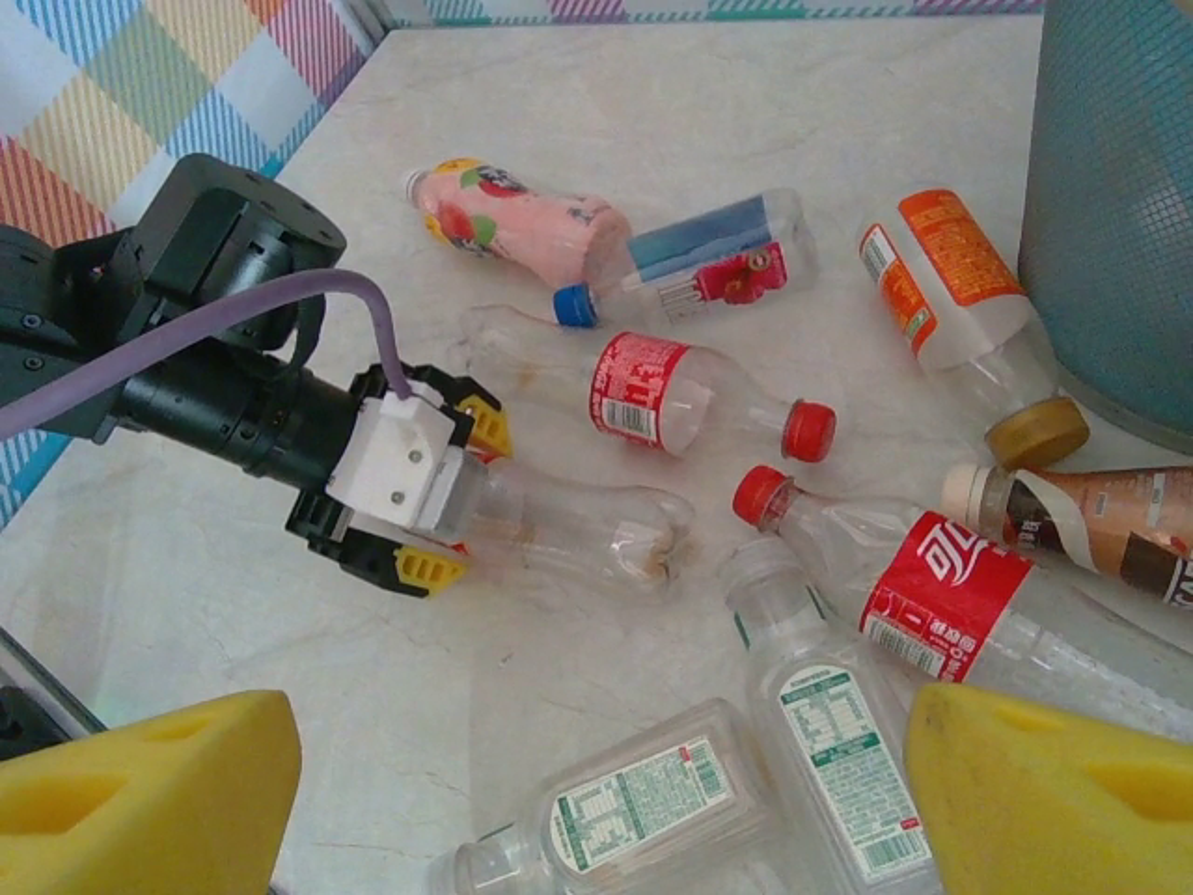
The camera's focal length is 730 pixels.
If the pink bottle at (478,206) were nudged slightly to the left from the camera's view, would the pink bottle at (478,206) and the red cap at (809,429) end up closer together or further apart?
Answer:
Further apart
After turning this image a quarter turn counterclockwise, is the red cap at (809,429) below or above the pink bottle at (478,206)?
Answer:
Above
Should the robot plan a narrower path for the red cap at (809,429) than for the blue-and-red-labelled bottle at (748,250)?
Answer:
Yes
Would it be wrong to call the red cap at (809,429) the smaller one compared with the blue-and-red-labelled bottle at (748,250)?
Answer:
No
